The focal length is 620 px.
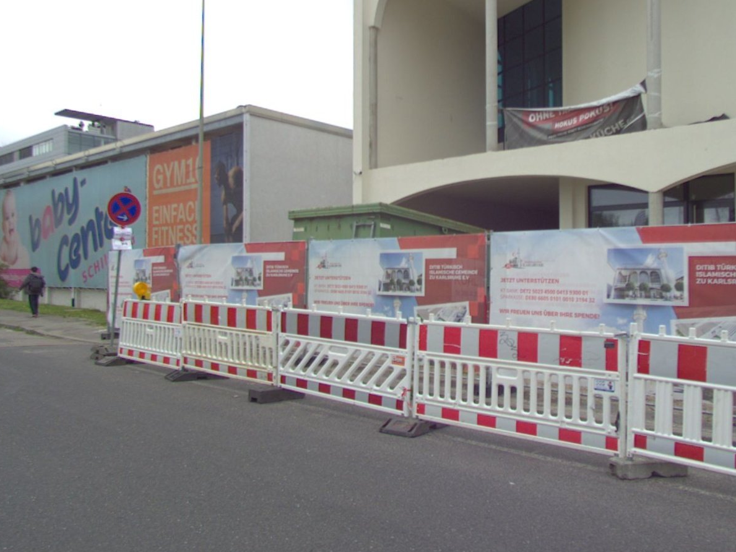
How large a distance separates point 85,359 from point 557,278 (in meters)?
8.63

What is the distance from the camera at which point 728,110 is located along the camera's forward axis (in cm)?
1345

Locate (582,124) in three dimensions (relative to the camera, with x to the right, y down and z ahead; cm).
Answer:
(514, -352, 1433)

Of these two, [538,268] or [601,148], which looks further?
[601,148]

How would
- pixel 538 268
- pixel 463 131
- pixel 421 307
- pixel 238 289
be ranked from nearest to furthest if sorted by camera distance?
pixel 538 268 → pixel 421 307 → pixel 238 289 → pixel 463 131

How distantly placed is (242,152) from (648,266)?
1869 cm

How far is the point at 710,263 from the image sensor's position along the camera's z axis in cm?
580

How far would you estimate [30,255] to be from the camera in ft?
123

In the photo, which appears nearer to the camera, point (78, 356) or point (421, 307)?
point (421, 307)

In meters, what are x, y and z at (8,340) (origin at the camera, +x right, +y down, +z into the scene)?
(-8.43, 1.46, 15.25)

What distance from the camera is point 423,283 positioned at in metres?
8.36

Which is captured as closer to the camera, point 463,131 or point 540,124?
point 540,124

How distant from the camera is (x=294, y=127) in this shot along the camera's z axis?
78.9 feet

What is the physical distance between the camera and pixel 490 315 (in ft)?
25.1

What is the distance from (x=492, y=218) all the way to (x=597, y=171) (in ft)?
33.2

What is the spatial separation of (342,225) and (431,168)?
19.5 feet

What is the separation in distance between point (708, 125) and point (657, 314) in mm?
8067

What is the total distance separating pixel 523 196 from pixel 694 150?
30.7ft

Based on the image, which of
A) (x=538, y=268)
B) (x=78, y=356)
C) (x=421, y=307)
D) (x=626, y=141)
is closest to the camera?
(x=538, y=268)

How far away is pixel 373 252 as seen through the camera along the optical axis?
29.8 ft

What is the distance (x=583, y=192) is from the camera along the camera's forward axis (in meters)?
15.8

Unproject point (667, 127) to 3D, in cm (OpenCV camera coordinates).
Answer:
(647, -311, 1278)

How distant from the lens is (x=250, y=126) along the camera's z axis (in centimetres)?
2263
